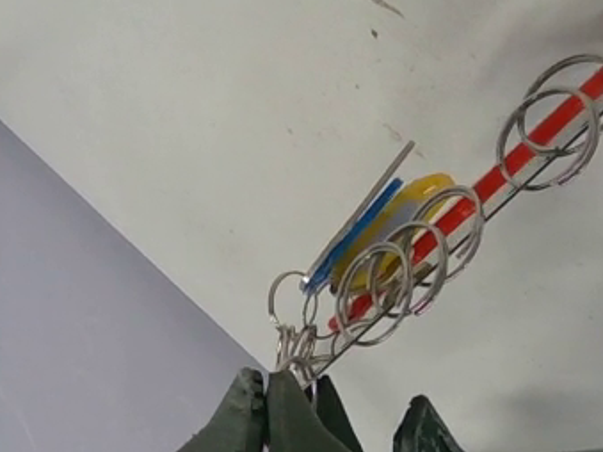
1. Please report the distance between the lens and the spot at (232, 70). Measure in cm.
about 39.1 cm
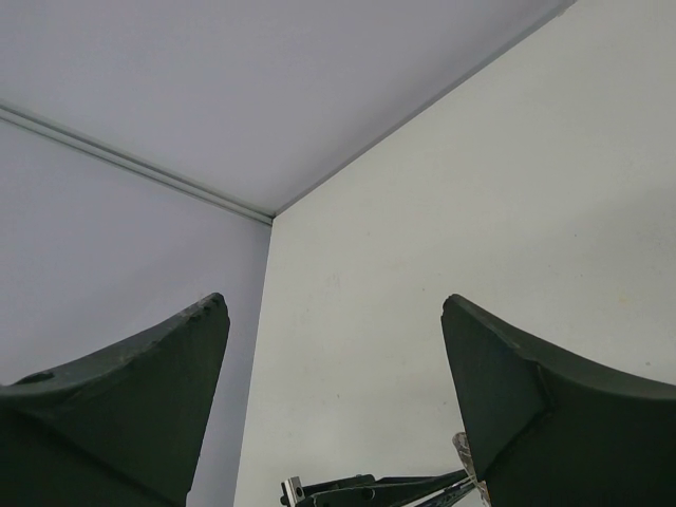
2. Please report the distance between the lens and the spot at (246, 235). Measure in cm.
about 101.1 cm
